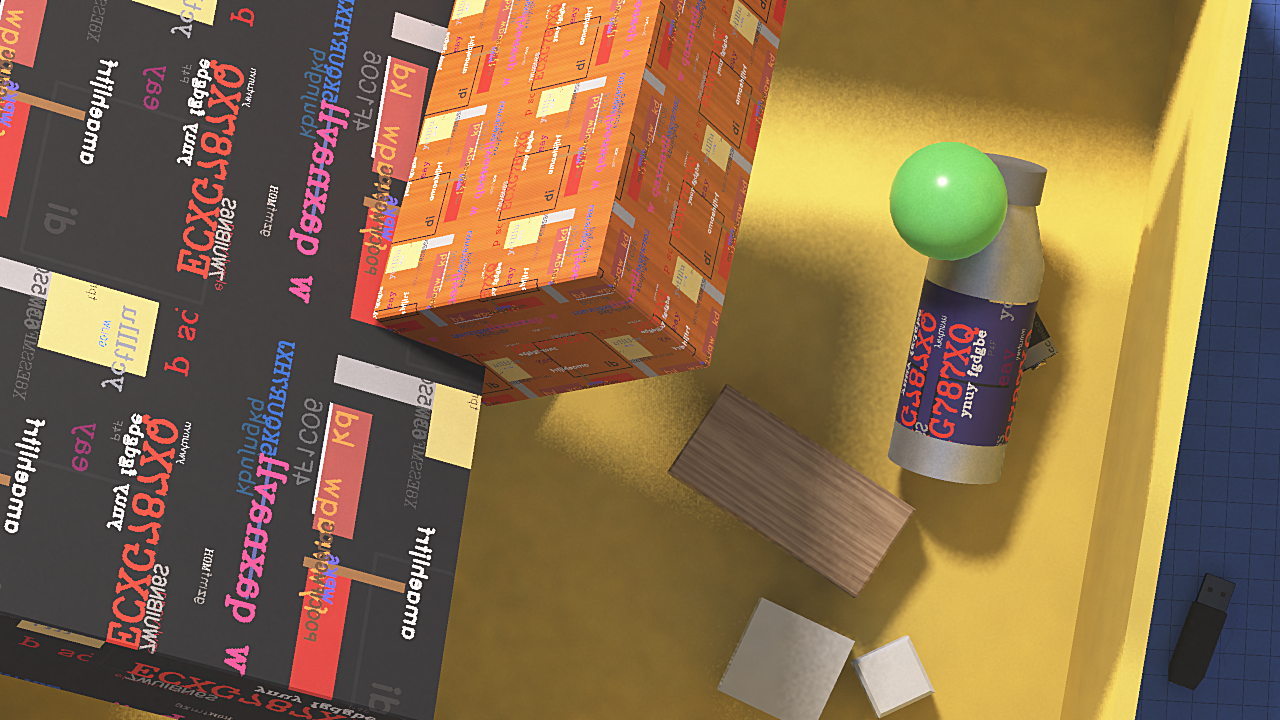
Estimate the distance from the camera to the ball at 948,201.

1.44 m

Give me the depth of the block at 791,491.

1.51 m

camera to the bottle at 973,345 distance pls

1.49 m

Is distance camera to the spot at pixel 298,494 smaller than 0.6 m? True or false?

false

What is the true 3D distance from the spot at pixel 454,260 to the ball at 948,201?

0.21 m

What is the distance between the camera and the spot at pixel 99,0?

1.35 m

